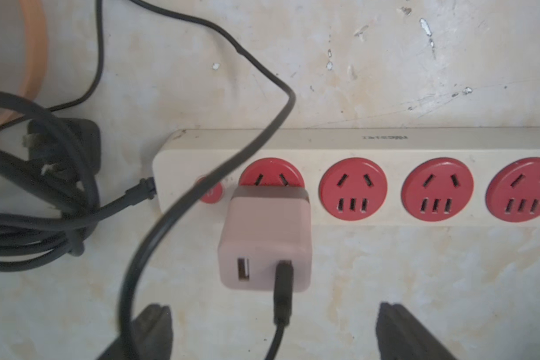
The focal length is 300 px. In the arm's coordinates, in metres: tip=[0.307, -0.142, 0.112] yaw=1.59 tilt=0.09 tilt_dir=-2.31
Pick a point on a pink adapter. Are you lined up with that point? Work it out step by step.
Pink adapter: pixel (265, 236)
Where the gripper would land: (271, 235)
Error right in the picture ≈ -0.003 m
Error up in the picture ≈ -0.001 m
Picture right, in the arm's axes = (cos(yaw), sin(yaw)) = (cos(1.59), sin(1.59)) = (-0.019, 1.000)
Picture up, in the arm's axes = (-sin(yaw), cos(yaw)) = (-1.000, -0.019)
Move = error right × picture right + error up × picture up = -0.003 × (-0.019, 1.000) + (-0.001) × (-1.000, -0.019) = (0.001, -0.003) m
Target = tip + move = (0.307, -0.142) + (0.001, -0.003) = (0.308, -0.145) m
Distance to move = √(0.001² + (-0.003)²) = 0.003 m
Lined up (within 0.02 m)? 0.003 < 0.02, so yes
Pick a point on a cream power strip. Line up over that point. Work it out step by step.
Cream power strip: pixel (404, 144)
Where the gripper would land: (271, 235)
Error right in the picture ≈ 0.069 m
Error up in the picture ≈ 0.021 m
Picture right, in the arm's axes = (cos(yaw), sin(yaw)) = (cos(1.59), sin(1.59)) = (-0.019, 1.000)
Picture up, in the arm's axes = (-sin(yaw), cos(yaw)) = (-1.000, -0.019)
Move = error right × picture right + error up × picture up = 0.069 × (-0.019, 1.000) + 0.021 × (-1.000, -0.019) = (-0.022, 0.069) m
Target = tip + move = (0.307, -0.142) + (-0.022, 0.069) = (0.285, -0.073) m
Distance to move = √((-0.022)² + 0.069²) = 0.072 m
Lined up before the move (within 0.02 m)? 0.072 ≥ 0.02, so no
